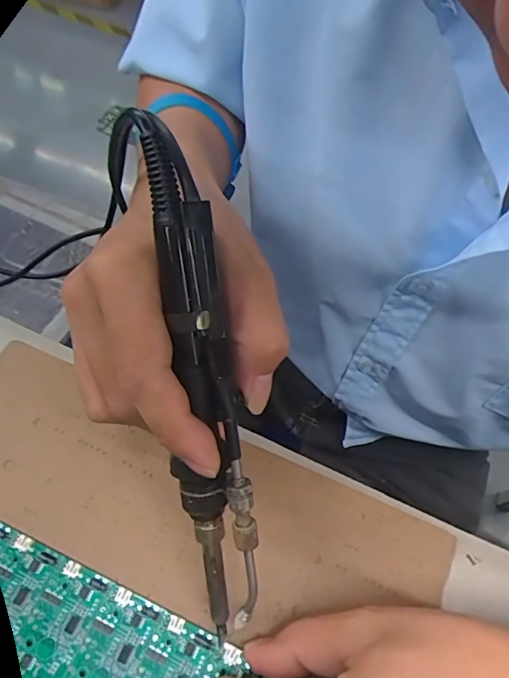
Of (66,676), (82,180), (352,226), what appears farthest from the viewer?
(82,180)

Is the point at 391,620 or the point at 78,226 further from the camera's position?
the point at 78,226

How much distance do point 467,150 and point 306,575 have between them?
8.93 inches

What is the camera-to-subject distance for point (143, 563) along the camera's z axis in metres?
0.237

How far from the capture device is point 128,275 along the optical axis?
0.571ft

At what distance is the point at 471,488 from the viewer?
44.7 cm

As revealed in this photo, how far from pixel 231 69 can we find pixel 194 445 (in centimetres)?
25.1

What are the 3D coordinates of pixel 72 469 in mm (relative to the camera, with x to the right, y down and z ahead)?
(-100, 72, 255)

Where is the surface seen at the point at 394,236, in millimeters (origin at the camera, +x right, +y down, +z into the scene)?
(85, -62, 283)

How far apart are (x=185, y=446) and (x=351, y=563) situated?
5.05 inches

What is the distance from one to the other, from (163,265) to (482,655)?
0.173 metres

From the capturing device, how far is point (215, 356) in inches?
7.22

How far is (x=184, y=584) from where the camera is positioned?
0.234 metres

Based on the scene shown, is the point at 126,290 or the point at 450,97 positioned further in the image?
the point at 450,97

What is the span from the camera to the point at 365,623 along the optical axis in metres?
0.182

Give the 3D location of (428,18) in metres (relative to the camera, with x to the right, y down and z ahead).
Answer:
(0.075, -0.138, 0.200)

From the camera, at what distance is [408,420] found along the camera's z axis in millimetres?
401

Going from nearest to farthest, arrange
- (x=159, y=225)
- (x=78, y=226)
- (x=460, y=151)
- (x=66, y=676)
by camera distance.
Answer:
1. (x=159, y=225)
2. (x=66, y=676)
3. (x=460, y=151)
4. (x=78, y=226)

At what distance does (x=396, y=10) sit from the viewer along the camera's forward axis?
20.3cm

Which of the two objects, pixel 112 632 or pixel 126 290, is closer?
pixel 126 290

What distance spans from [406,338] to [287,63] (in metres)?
0.196

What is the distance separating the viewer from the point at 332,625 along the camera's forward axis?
190mm

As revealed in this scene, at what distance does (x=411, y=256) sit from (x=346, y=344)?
3.96 inches
